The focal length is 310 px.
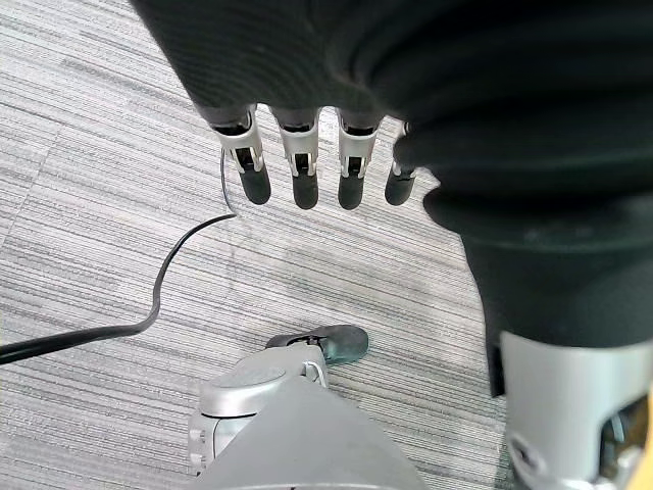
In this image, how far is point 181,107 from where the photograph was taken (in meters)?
0.567

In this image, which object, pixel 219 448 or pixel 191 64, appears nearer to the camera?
pixel 191 64

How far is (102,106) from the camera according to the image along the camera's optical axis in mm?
538

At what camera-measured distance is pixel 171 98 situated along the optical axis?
56.6cm

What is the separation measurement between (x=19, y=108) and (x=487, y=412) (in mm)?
985

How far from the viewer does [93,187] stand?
0.513 metres

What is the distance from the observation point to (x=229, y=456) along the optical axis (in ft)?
0.354

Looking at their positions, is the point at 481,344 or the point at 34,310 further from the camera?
the point at 481,344

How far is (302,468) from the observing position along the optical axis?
0.091 m

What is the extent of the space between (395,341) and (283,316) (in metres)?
0.213

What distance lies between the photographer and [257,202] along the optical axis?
19.5cm

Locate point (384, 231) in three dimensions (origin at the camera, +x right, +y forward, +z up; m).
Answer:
(0.097, 0.606, 0.044)

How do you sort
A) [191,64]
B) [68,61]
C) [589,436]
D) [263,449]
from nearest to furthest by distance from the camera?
[589,436]
[191,64]
[263,449]
[68,61]

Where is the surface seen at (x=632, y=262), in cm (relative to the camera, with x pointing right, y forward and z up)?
(4.1, 4.3, -0.1)

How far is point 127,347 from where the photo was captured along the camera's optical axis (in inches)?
19.12

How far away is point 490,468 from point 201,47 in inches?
28.92

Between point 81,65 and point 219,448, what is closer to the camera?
point 219,448

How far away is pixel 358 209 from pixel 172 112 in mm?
384

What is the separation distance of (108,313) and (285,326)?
0.278m

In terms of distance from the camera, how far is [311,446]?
0.348ft

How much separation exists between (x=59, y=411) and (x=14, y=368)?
93mm

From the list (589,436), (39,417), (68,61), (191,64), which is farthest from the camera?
(68,61)

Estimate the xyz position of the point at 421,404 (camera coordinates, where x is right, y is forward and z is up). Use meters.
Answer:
(0.159, 0.563, -0.276)
